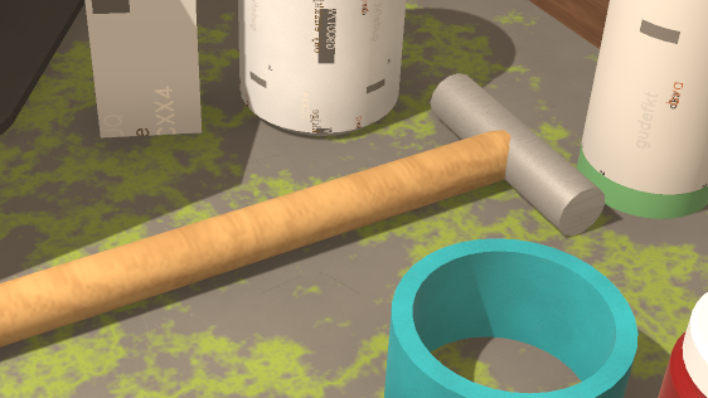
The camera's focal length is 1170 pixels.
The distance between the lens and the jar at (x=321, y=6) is 55.6 centimetres.
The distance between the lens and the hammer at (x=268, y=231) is 51.4 centimetres.
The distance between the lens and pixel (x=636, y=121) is 53.9 centimetres.
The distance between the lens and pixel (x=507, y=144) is 56.9 centimetres.
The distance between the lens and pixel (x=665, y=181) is 55.2 centimetres.
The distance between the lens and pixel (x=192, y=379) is 47.1 centimetres.
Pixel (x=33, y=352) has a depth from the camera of 47.9 centimetres.
